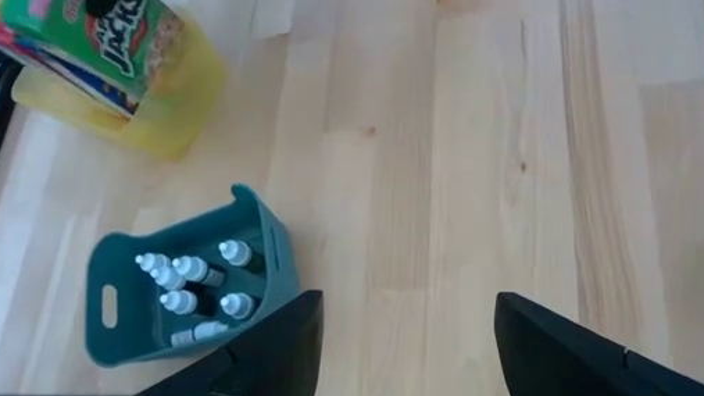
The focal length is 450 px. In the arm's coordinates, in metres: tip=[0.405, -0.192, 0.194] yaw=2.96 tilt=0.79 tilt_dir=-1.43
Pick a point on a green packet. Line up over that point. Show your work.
Green packet: pixel (122, 45)
Where the gripper would land: (476, 375)
Offset right in the image ≈ -0.230 m
Offset up in the image ≈ 0.232 m
Image right, in the arm's axes = (cos(yaw), sin(yaw)) = (cos(2.96), sin(2.96)) = (-0.984, 0.181)
Image up, in the arm's axes = (-sin(yaw), cos(yaw)) = (-0.181, -0.984)
Move = offset right * image right + offset up * image up = -0.230 * (-0.984, 0.181) + 0.232 * (-0.181, -0.984) = (0.184, -0.270) m
Goal = tip + move = (0.405, -0.192) + (0.184, -0.270) = (0.589, -0.462) m
Distance to move = sqrt(0.184^2 + (-0.270)^2) = 0.327 m
Lined up to begin with (within 0.02 m)? 0.327 >= 0.02, so no
